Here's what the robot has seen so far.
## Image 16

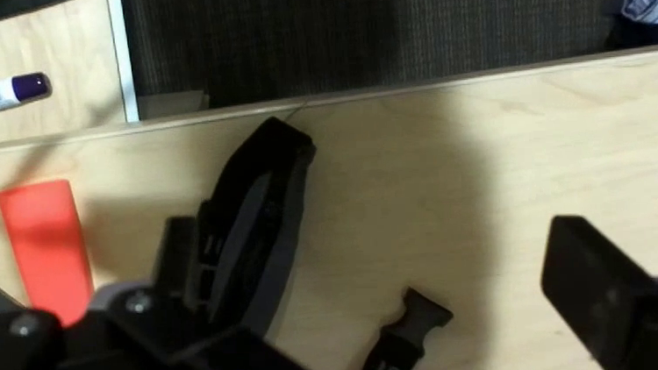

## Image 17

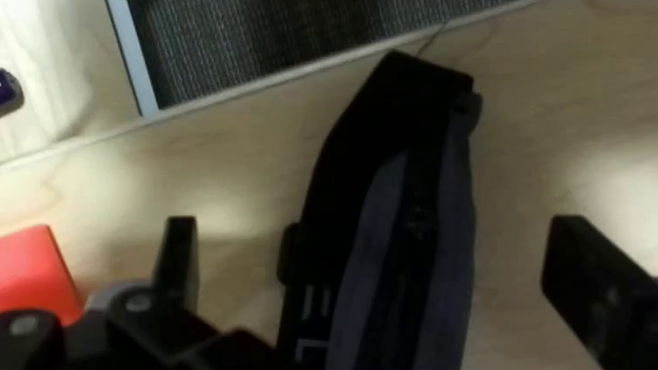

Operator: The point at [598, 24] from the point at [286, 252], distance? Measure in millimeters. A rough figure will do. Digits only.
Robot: 133
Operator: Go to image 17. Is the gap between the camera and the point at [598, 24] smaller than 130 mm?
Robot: no
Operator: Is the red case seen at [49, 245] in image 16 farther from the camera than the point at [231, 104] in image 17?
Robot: yes
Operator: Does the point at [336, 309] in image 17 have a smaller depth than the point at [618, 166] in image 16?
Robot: yes
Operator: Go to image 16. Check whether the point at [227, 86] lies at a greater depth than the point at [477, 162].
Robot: yes
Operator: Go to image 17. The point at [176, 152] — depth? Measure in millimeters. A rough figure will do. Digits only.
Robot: 226
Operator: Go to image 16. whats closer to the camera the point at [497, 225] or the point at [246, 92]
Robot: point at [497, 225]
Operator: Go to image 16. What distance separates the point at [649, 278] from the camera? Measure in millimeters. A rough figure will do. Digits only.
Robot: 136
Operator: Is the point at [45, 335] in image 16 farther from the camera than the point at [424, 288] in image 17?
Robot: no
